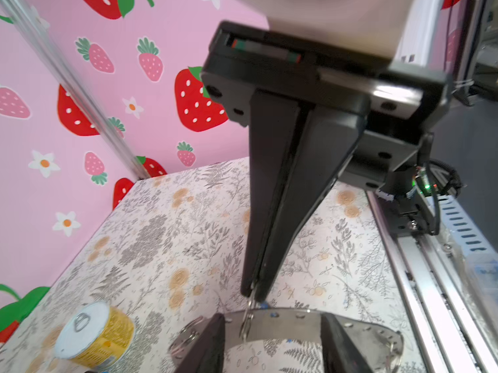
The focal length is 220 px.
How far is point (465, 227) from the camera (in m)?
0.34
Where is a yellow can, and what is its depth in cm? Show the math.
Pixel: (95, 339)
Endpoints: (68, 322), (123, 354)
Apparent size = √((123 − 68)² + (354 − 322)²) = 64 px
True size ≈ 9.6 cm
Depth = focal length × true size / apparent size = 220 × 9.6 / 64 = 33.0 cm
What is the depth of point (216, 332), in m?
0.08
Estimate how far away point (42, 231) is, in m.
0.53
